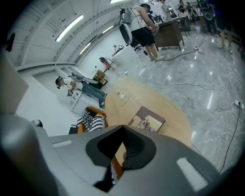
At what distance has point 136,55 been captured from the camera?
7.509ft

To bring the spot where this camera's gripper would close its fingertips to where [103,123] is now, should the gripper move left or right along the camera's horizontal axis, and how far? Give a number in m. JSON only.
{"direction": "left", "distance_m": 0.300}

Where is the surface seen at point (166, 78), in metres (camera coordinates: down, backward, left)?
(-0.315, -0.820, -0.708)

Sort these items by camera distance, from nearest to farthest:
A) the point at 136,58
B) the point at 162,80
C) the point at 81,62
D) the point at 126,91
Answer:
the point at 126,91 < the point at 162,80 < the point at 136,58 < the point at 81,62

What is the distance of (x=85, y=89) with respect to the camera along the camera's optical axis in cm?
139.1

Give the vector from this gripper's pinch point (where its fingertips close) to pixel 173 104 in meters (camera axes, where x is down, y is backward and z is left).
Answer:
(-0.015, -0.151, -0.272)

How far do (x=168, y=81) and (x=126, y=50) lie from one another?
2.25 metres

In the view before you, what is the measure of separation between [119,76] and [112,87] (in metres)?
1.35

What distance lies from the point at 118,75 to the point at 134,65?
0.71 meters

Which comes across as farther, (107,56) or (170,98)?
(107,56)

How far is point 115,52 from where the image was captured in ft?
11.27

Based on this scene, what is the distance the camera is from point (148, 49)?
3.633 ft

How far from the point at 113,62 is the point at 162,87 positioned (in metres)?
3.85

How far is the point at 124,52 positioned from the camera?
2.10 meters

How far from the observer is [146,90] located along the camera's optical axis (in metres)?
0.43

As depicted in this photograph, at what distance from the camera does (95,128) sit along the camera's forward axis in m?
0.73

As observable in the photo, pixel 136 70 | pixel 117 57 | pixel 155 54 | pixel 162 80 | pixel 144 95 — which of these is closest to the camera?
pixel 144 95

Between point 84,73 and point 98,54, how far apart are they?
5.806ft

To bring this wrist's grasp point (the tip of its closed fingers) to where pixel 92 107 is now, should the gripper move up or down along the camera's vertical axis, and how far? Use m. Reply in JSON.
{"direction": "down", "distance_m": 0.134}

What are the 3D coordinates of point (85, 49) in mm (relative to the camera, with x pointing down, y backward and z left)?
(-3469, -3075, 2778)

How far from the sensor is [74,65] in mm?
3333

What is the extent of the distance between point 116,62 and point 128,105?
10.739 ft

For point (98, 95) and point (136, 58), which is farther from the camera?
point (136, 58)

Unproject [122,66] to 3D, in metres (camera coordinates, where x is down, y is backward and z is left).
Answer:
(-1.489, -2.627, 0.070)

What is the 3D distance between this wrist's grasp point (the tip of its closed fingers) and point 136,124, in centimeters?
25.2

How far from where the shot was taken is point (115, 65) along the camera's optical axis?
3599 millimetres

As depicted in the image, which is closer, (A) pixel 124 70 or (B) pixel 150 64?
(B) pixel 150 64
